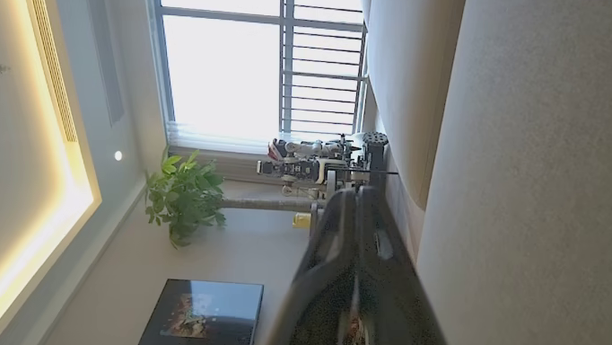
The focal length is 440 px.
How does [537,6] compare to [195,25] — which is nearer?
[537,6]

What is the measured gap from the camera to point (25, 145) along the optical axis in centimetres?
315.1

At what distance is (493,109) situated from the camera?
28.6 centimetres

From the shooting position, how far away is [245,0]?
411.1 cm

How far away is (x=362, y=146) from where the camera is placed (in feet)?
11.219

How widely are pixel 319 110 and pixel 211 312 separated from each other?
2.297 m

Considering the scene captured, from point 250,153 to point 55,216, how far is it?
5.883ft

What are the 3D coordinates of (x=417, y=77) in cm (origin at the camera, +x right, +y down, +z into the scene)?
(18.7, -15.8, 72.1)

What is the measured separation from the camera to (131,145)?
4.602 m

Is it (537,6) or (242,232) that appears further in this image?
(242,232)

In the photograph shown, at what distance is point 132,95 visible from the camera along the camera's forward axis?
4430 mm

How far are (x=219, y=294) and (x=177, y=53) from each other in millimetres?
2414

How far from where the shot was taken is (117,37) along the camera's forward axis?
412.9cm

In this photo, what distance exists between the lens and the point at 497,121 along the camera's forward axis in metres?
0.279

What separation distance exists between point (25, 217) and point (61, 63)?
1.094m

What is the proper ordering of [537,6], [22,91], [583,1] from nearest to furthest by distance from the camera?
[583,1], [537,6], [22,91]

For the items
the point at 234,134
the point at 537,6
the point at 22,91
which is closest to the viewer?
the point at 537,6

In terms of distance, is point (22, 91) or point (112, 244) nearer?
point (22, 91)

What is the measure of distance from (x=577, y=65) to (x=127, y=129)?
4.696 metres

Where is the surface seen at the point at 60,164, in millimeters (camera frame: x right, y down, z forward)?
(-1867, -60, 3567)

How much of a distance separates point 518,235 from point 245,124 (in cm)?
466.0

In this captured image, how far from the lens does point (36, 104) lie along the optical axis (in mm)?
3237

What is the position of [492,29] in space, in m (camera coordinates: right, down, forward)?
(0.130, -0.100, 0.295)
